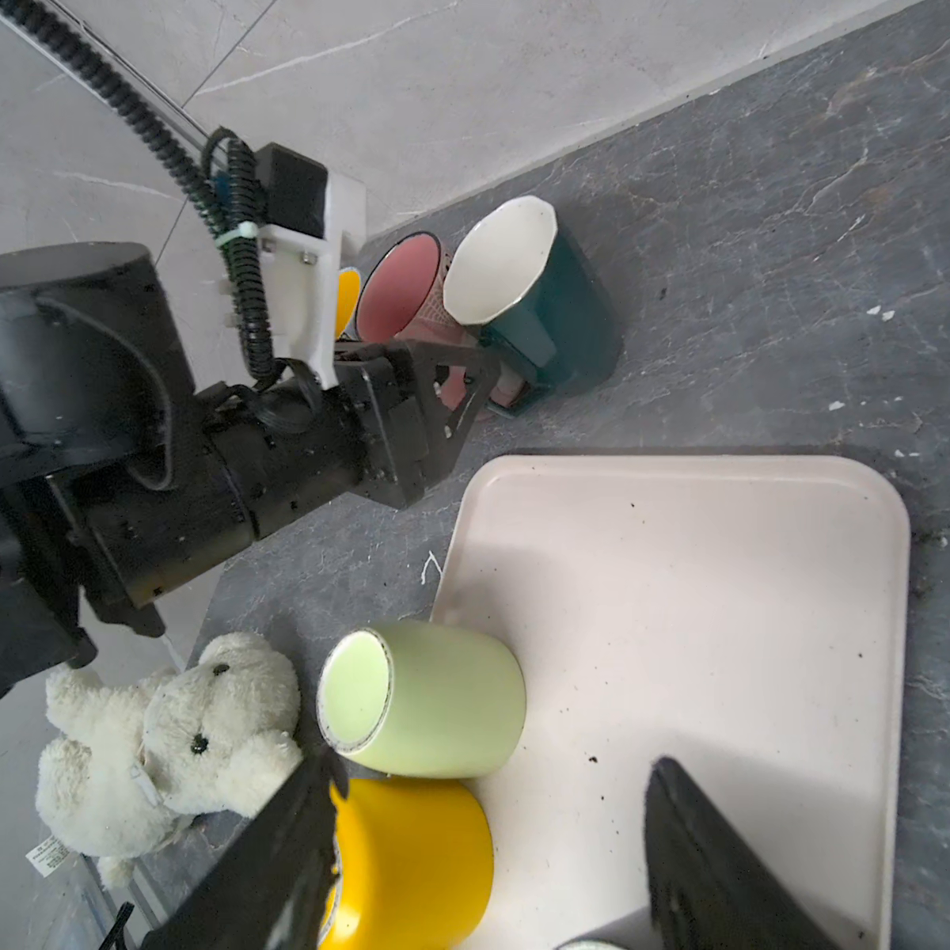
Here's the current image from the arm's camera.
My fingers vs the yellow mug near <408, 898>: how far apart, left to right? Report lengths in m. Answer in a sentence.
Relative to the jaws, the side-to-side position of the yellow mug near <408, 898> is 0.04m left.
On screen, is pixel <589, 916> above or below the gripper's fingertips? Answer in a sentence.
Pixel <589, 916> appears below the gripper's fingertips in the picture.
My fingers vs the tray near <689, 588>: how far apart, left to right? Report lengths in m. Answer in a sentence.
Relative to the jaws, the side-to-side position of the tray near <689, 588> is 0.11m right.
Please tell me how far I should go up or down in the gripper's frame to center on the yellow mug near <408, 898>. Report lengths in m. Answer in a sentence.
In the gripper's frame, the vertical correction needed to align with the yellow mug near <408, 898> is 0.20m down.
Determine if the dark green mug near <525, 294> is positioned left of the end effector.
no
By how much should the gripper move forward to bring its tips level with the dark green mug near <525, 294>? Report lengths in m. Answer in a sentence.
Counting only the direction the gripper points, the dark green mug near <525, 294> is ahead of the jaw tips by 0.24m.
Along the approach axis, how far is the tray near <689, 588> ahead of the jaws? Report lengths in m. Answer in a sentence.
Only counting the approach direction, the tray near <689, 588> is forward of the fingertip plane by 0.17m.
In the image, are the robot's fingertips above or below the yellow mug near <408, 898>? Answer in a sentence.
The robot's fingertips appear above the yellow mug near <408, 898> in the image.
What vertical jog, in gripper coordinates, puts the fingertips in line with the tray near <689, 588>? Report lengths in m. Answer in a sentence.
In the gripper's frame, the vertical correction needed to align with the tray near <689, 588> is 0.10m down.
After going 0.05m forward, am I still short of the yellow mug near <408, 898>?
yes
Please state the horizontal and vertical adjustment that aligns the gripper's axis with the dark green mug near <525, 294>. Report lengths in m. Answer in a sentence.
The alignment correction needed for the dark green mug near <525, 294> in the gripper frame is 0.02m right and 0.04m up.
